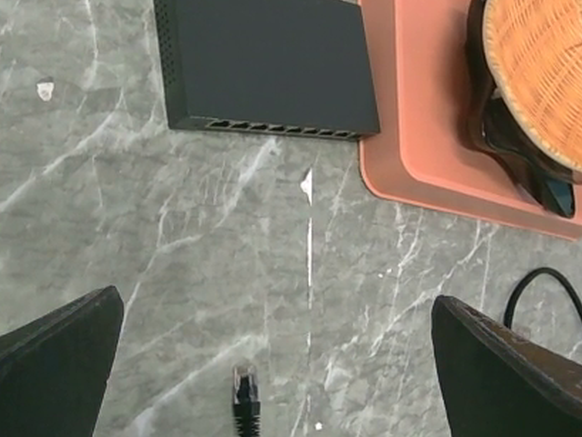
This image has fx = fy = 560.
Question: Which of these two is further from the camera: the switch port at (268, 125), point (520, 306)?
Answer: point (520, 306)

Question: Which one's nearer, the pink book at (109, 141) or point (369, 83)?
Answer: not in view

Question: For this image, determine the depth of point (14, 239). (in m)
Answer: 0.269 metres

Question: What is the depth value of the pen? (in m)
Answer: can't see any pen

